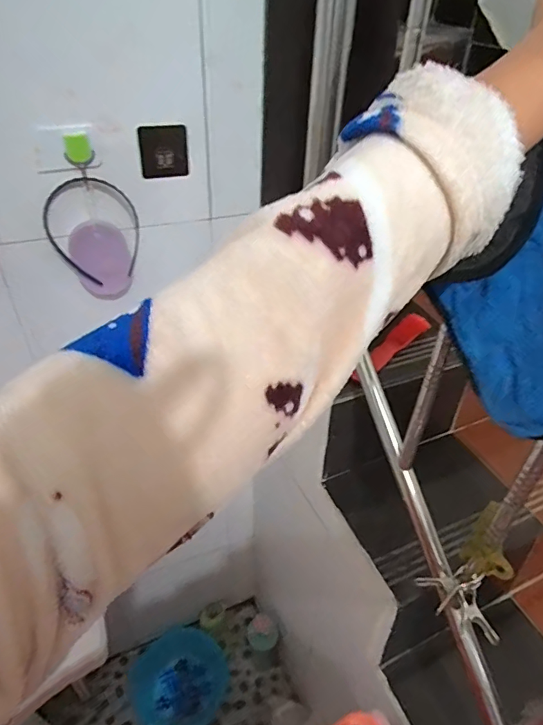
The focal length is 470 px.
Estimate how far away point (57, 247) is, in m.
0.64
